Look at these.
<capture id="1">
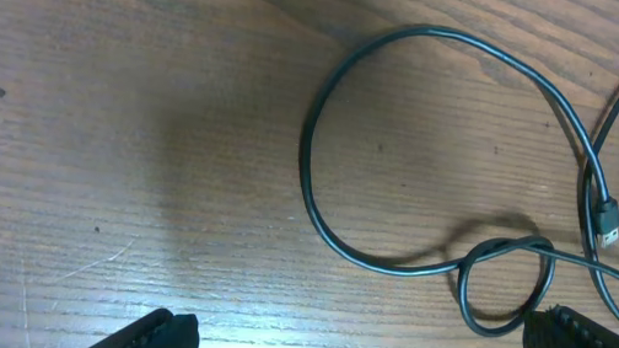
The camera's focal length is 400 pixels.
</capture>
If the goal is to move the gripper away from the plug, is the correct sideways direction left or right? left
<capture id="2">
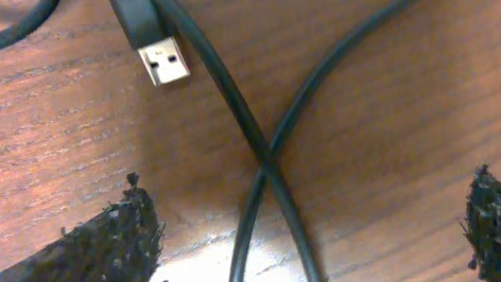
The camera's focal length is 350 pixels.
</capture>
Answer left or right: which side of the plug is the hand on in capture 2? right
